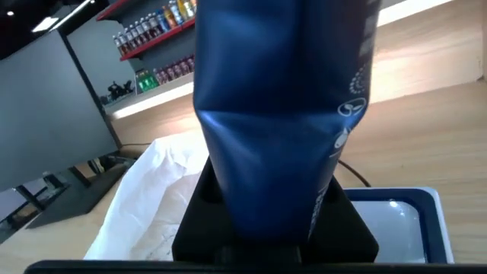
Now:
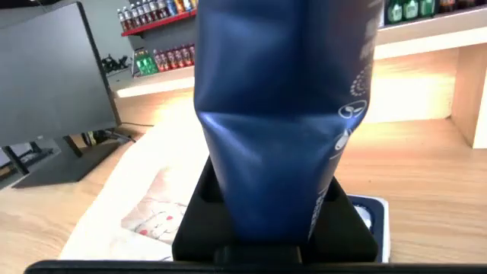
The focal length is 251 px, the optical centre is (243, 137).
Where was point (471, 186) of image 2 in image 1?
out of view
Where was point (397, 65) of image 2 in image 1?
[409, 29]
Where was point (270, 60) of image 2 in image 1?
on the gripper
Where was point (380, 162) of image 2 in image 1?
[410, 142]
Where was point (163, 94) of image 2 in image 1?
[162, 109]
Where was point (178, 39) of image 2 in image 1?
[176, 53]
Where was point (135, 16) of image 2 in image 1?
[130, 39]
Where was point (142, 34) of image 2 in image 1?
[140, 56]
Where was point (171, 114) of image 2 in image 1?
[174, 128]
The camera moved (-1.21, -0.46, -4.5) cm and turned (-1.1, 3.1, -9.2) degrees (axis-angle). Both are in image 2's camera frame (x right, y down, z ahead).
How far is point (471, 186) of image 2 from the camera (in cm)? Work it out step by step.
In image 1: out of view, so can't triangulate
Estimated depth ≈ 32.4 cm
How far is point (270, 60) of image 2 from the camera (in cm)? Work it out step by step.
In image 1: it moves with the camera, so can't triangulate
Estimated depth ≈ 4.4 cm
